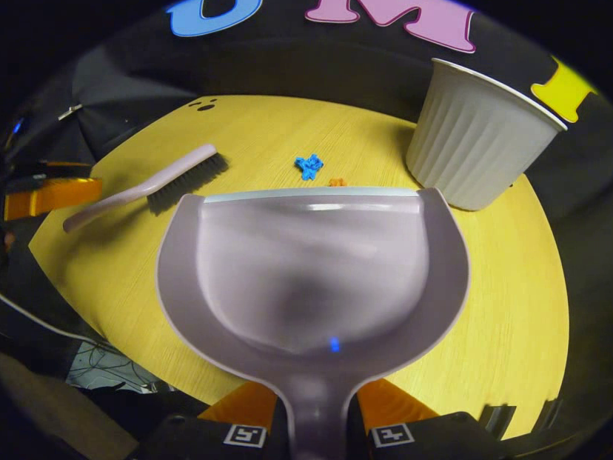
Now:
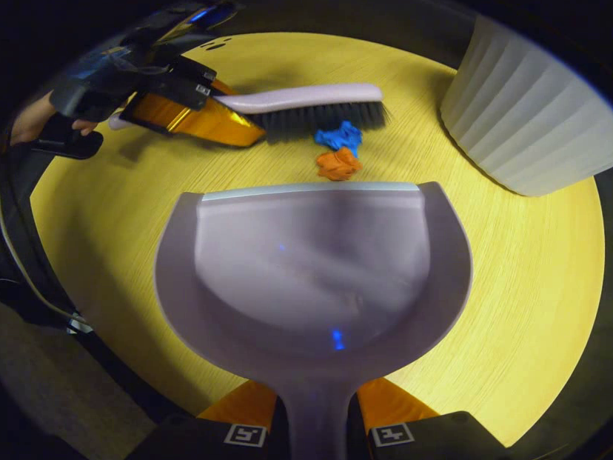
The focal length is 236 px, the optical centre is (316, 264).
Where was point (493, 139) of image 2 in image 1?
[449, 178]
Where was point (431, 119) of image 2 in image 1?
[400, 168]
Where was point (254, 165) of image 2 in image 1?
hidden
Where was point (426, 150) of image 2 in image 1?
hidden
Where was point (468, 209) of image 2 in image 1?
hidden
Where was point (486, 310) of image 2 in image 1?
[478, 289]
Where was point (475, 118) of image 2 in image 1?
[435, 165]
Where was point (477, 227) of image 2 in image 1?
hidden
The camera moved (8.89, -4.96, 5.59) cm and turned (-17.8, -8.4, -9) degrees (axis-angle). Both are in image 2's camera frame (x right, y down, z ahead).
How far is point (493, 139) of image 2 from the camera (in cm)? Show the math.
Match in image 1: (449, 178)
Lens distortion: too large to triangulate
Depth ≈ 14.6 cm
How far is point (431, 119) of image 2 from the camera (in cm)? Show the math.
Match in image 1: (400, 168)
Lens distortion: too large to triangulate
Depth ≈ 20.5 cm
